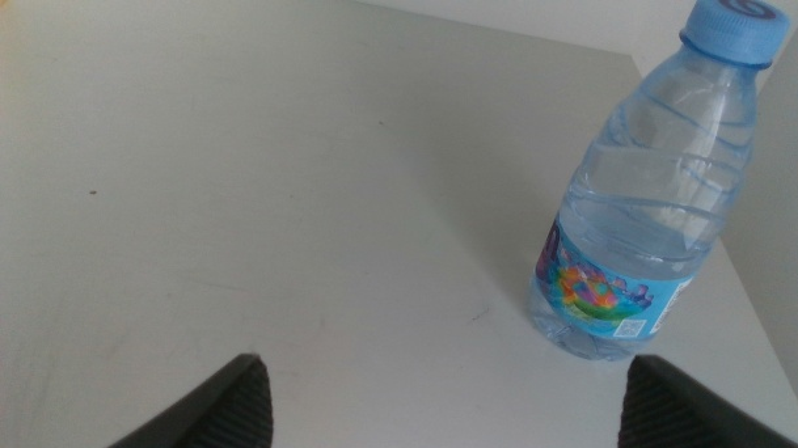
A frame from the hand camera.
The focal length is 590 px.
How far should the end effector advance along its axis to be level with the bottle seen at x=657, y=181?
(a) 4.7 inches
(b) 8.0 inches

a

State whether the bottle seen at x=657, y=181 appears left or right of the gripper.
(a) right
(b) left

a

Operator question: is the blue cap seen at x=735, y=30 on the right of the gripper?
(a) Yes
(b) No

a

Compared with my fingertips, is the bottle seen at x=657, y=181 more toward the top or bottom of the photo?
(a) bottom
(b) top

b

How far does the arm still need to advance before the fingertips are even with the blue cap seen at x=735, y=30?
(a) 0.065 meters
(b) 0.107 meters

b

